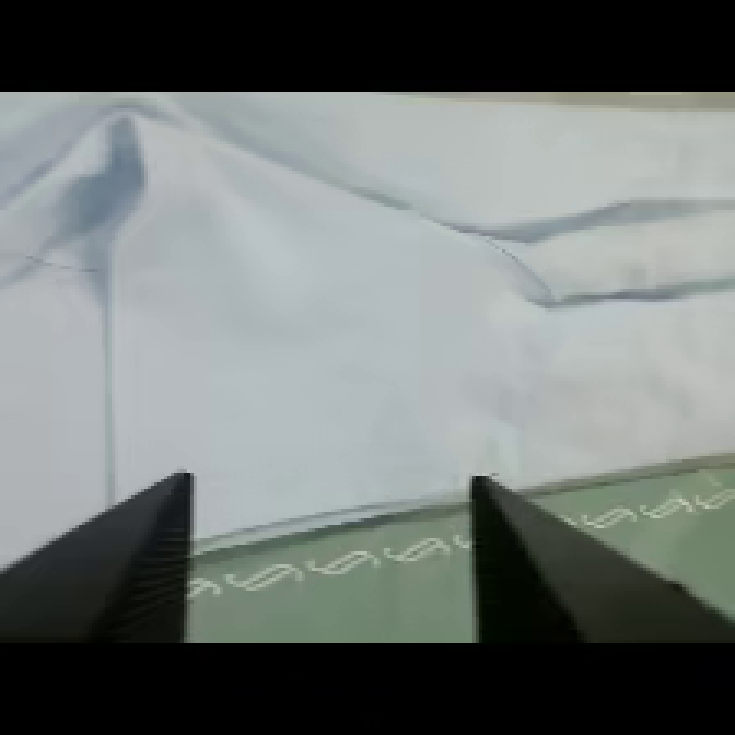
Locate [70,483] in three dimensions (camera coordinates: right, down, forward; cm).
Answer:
(-10.1, 3.9, 29.4)

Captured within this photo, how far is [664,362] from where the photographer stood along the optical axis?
38.8 centimetres

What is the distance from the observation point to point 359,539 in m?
0.339

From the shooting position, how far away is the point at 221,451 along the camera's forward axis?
1.027ft

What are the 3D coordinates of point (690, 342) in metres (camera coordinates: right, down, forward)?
(0.173, -0.019, 0.392)

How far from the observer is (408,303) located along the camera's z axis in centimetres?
33.6

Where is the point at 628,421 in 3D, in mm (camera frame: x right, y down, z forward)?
(139, 20, 383)

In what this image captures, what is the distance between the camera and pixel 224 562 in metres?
0.317

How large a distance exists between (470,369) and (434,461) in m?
0.044

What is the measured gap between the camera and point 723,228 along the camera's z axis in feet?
1.284

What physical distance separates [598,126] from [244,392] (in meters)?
0.202

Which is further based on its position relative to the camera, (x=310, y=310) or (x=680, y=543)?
(x=680, y=543)

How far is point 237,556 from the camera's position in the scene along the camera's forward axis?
1.048 feet

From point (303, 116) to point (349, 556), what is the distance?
18.2 cm

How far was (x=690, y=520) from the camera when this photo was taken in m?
0.404

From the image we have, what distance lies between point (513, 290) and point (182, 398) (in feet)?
0.505

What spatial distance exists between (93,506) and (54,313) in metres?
0.074

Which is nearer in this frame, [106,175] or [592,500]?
[106,175]

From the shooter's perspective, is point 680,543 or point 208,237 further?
point 680,543

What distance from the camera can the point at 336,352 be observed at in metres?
0.326
